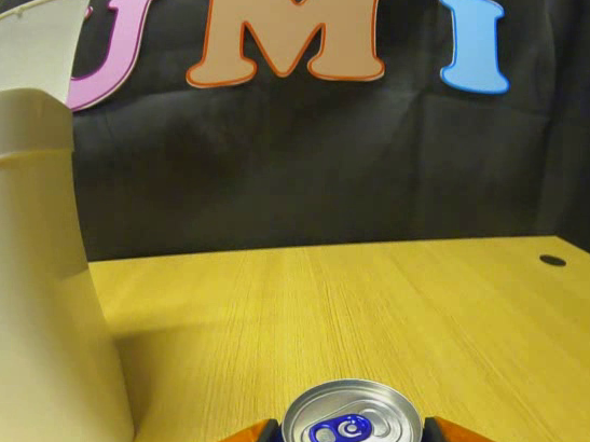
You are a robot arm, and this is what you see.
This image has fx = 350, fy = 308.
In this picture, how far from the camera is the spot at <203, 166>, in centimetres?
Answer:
58.4
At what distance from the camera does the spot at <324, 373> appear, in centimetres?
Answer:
29.4
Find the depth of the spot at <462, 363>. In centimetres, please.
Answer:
28.2
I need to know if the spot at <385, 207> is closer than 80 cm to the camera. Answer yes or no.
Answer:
yes
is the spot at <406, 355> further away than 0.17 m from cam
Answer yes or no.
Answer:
yes
